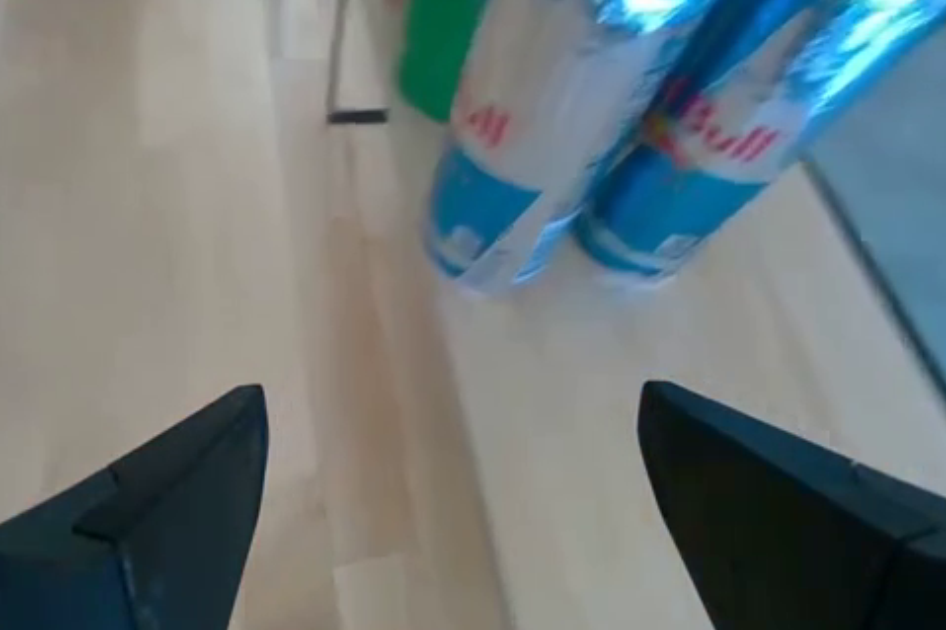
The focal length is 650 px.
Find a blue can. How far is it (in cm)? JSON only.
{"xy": [591, 16], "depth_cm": 14.5}
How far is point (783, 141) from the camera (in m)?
0.18
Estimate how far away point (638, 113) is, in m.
0.17
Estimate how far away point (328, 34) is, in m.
0.51
